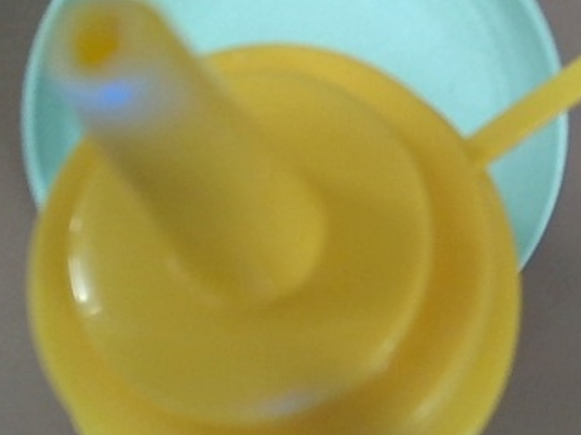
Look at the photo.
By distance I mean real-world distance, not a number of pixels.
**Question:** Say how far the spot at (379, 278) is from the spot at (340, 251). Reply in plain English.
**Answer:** Approximately 0.2 inches.

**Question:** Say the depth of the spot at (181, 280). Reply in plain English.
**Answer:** Its depth is about 3.1 inches.

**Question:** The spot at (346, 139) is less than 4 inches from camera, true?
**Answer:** Yes

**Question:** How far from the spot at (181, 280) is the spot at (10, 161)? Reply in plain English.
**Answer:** About 9.6 inches.

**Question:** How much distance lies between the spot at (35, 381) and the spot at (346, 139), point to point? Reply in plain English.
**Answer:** 11.5 inches

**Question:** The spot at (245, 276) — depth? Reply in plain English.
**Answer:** It's about 2.9 inches away.

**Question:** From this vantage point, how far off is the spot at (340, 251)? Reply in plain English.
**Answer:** About 3.0 inches.

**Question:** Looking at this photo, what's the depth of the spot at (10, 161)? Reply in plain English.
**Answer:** 11.8 inches or so.

